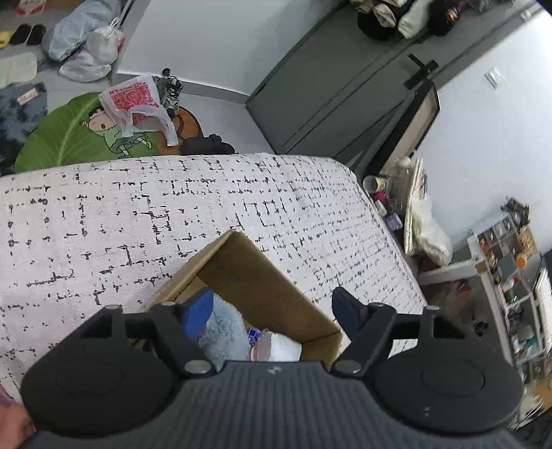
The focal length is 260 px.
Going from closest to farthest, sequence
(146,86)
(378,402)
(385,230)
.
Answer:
1. (378,402)
2. (385,230)
3. (146,86)

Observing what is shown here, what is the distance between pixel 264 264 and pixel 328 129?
122.3 cm

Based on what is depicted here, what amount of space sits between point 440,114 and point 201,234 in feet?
3.810

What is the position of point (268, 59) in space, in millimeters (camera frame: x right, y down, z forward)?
(-27, -1029, 1306)

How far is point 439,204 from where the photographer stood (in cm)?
98.1

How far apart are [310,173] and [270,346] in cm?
40.4

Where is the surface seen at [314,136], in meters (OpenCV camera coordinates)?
(0.227, -0.514, 1.332)

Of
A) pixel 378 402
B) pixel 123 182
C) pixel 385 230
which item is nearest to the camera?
pixel 378 402

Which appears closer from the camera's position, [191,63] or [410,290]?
[410,290]

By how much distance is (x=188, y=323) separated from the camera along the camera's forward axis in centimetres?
9.8

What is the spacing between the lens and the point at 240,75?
4.348 feet

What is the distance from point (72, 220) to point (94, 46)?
109.0 centimetres

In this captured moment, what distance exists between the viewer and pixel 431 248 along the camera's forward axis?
794 mm

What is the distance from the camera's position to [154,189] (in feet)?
0.952

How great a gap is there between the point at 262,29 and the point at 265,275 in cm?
137.8

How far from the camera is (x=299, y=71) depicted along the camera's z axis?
4.280 feet

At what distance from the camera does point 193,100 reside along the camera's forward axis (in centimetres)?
124.5

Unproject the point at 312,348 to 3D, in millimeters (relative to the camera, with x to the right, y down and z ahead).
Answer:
(41, 124, 248)

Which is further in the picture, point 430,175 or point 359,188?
point 430,175

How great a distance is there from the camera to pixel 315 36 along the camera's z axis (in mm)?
1179

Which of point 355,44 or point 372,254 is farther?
point 355,44

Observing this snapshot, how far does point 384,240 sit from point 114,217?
63.0cm

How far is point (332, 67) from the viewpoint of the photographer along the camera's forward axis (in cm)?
117.4
